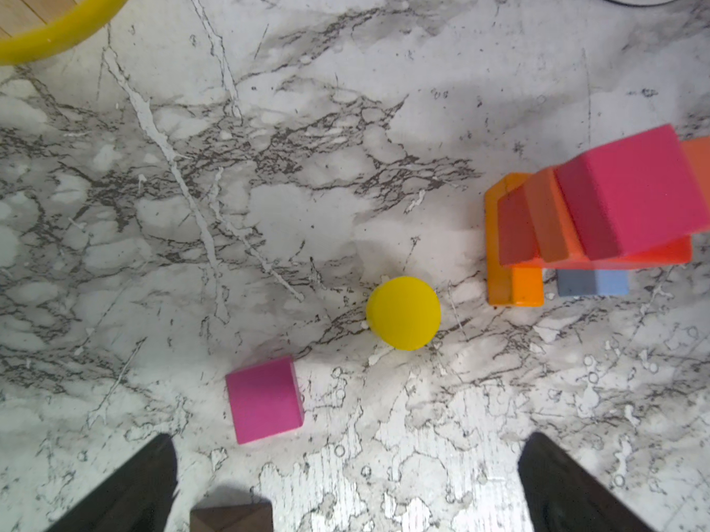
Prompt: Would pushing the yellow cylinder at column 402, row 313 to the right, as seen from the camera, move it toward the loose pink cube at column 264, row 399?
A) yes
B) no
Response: B

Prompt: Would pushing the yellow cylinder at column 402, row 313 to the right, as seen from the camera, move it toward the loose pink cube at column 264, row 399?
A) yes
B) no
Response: B

